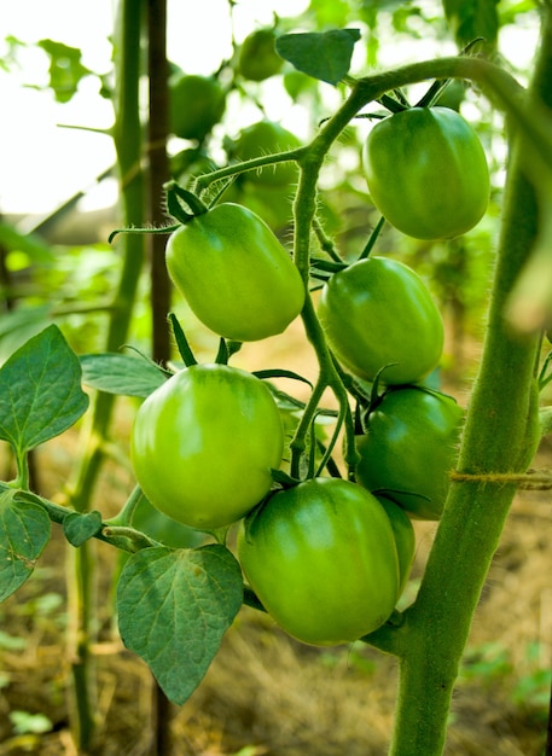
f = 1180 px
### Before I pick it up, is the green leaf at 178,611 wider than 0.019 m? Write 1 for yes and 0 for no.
1

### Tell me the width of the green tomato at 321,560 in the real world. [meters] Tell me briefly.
The green tomato at 321,560: about 0.059 m.

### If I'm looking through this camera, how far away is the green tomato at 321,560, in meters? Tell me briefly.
0.422 m.

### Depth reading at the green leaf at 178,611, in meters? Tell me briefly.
0.413 m or so.

